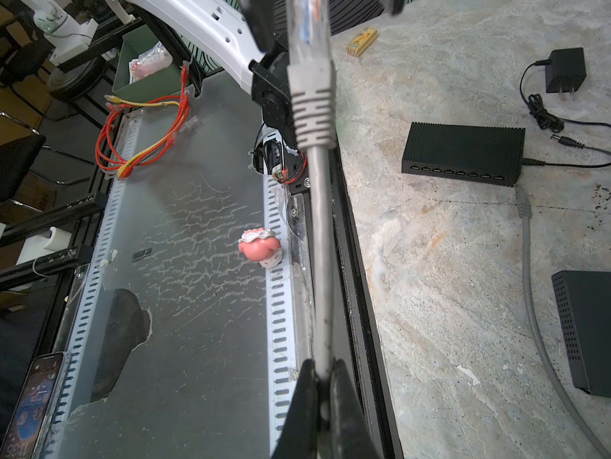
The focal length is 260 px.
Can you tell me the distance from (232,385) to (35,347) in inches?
16.61

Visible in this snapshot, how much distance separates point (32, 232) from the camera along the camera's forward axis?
62.3 centimetres

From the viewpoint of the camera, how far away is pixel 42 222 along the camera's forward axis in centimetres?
61.0

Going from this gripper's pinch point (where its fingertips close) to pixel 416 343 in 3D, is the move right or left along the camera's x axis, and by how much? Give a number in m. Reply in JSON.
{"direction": "right", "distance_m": 0.121}

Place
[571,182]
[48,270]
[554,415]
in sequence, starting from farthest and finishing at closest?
[48,270] → [571,182] → [554,415]

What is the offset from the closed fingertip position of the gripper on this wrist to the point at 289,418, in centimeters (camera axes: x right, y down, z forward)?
(-1.0, -0.3, -2.7)

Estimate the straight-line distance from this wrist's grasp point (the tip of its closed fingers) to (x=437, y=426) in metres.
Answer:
0.244

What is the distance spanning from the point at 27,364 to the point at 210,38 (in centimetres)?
63.6

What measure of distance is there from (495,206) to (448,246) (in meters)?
0.076

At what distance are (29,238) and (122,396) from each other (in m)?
0.469

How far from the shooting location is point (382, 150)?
396mm

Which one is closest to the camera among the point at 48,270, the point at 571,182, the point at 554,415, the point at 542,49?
the point at 554,415

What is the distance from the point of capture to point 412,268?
0.317 m

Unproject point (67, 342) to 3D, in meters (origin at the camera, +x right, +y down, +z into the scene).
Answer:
(-0.404, 0.180, 0.475)

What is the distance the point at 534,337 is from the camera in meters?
0.246

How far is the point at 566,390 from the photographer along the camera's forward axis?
227 millimetres

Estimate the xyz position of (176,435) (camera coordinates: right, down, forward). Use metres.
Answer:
(-0.163, 0.244, 0.345)

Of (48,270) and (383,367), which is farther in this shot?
(48,270)

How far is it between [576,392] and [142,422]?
502mm

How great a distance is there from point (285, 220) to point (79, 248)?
416 millimetres

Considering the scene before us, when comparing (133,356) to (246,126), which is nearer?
(133,356)

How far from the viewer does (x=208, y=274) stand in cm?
42.1

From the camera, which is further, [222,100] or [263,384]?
[222,100]

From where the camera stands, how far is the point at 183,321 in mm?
406

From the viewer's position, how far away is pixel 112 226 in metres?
0.556

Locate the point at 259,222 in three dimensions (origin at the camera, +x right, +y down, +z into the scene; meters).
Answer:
(-0.072, -0.011, 0.424)

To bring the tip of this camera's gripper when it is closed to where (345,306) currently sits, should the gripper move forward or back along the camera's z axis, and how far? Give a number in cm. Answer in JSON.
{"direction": "forward", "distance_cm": 23.7}
